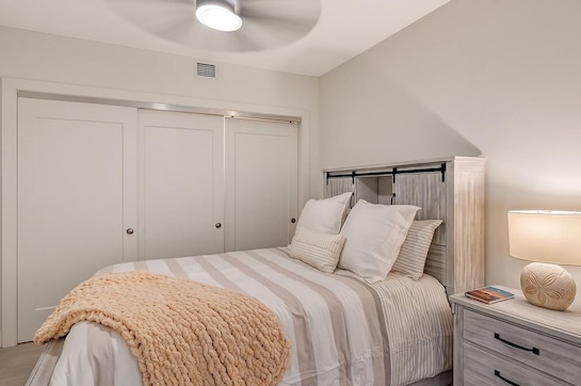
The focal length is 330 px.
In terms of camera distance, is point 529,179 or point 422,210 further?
point 422,210

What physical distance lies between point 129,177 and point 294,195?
174 cm

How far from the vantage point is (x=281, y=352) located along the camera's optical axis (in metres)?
1.44

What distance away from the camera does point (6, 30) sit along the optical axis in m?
2.67

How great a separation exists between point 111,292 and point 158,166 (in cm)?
180

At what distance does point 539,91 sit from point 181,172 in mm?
2943

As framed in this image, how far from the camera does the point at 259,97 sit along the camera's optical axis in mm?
3553

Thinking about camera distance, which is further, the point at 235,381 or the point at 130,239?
the point at 130,239

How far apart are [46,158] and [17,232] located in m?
0.65

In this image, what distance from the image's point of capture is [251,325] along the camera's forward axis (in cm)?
141

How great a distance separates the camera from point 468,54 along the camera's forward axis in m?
2.17

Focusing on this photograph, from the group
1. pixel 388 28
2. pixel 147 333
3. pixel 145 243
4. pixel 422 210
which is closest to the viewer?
pixel 147 333

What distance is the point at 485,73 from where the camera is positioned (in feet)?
6.77

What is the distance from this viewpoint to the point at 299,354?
59.0 inches

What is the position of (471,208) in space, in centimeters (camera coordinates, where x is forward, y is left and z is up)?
(200, -112, -9)

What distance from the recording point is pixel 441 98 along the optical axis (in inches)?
93.1

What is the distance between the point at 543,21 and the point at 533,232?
119cm

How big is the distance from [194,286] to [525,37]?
2.33 m

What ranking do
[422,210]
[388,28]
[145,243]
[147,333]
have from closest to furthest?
1. [147,333]
2. [422,210]
3. [388,28]
4. [145,243]

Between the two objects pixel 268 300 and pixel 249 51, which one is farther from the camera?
pixel 249 51

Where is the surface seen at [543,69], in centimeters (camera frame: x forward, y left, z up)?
(176, -139, 68)

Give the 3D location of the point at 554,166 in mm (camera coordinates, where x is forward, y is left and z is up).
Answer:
(1716, -1407, 139)

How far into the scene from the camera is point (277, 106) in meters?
3.64
